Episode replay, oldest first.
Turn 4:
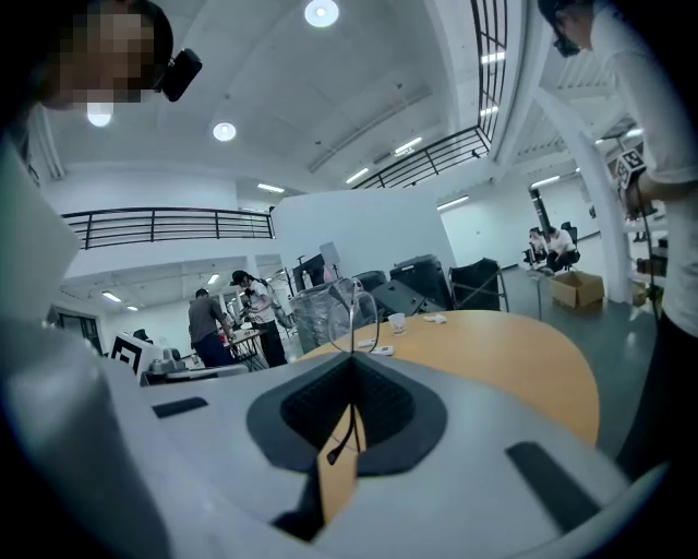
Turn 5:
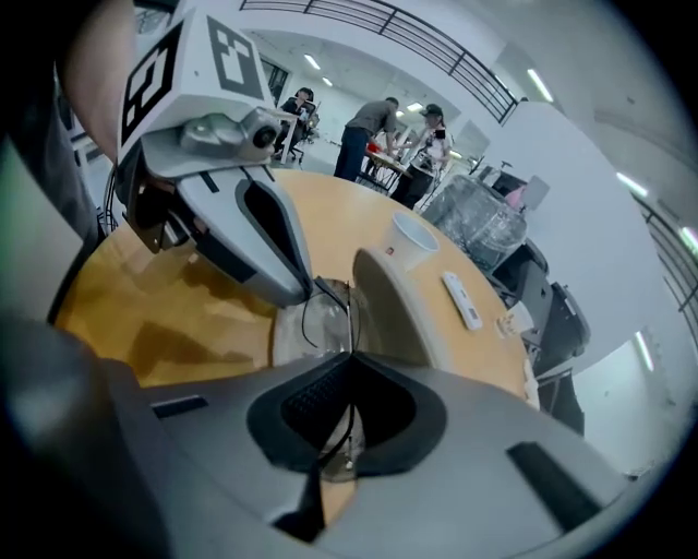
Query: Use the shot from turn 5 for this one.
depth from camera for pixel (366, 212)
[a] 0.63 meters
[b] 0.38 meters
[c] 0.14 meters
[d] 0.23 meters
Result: b
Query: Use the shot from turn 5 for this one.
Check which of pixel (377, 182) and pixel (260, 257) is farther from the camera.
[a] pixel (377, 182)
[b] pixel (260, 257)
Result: a
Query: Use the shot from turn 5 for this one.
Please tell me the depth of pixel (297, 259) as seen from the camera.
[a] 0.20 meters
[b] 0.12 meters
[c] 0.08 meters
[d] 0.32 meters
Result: b
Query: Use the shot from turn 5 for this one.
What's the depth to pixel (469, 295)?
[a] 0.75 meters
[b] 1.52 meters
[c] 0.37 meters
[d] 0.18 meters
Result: c
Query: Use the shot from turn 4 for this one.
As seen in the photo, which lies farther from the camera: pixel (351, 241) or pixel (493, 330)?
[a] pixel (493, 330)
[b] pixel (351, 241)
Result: b
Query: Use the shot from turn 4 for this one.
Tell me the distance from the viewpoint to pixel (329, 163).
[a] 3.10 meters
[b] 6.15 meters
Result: b
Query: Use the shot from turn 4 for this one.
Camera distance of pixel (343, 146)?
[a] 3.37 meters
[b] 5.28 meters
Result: b
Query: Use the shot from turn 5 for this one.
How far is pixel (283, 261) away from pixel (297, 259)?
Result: 0.02 meters.
